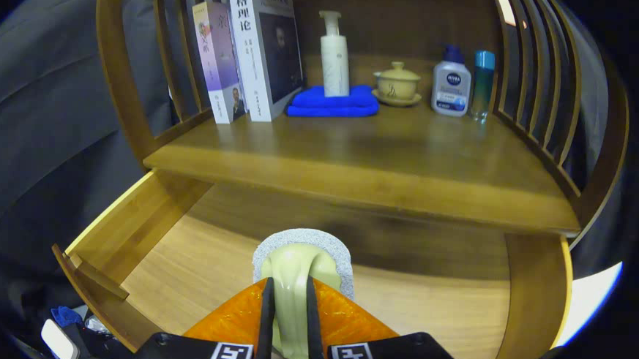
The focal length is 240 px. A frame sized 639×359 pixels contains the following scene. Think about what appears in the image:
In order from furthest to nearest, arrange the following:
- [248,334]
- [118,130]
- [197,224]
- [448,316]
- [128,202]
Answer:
[118,130] > [197,224] > [128,202] > [448,316] > [248,334]

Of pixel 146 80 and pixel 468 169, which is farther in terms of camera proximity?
pixel 146 80

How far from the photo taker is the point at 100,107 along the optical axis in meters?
0.505

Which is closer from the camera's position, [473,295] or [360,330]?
[360,330]

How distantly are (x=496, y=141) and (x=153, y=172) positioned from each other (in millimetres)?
467

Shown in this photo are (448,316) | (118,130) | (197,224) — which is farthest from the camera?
(118,130)

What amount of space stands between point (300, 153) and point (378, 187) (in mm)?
94

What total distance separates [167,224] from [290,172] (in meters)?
0.222

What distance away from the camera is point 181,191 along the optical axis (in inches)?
12.39

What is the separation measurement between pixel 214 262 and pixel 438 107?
0.409 meters

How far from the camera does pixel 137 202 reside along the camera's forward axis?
245 millimetres

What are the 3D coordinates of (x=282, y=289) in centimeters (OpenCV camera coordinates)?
(-2.1, 7.5, 12.7)

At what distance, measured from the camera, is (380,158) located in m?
0.226

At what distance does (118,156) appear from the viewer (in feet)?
2.024

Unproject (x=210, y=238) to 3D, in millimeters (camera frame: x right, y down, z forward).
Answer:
(-141, 89, 280)

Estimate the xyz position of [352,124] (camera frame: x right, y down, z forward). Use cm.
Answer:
(4.4, -8.2, 30.3)

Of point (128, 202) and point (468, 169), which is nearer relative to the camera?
point (468, 169)

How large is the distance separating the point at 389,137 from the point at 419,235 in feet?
0.453

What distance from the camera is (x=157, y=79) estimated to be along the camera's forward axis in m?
0.621

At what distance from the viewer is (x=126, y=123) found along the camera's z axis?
0.228 meters

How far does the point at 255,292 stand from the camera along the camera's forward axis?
117 mm

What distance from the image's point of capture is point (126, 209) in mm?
228

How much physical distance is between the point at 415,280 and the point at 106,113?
3.110 feet
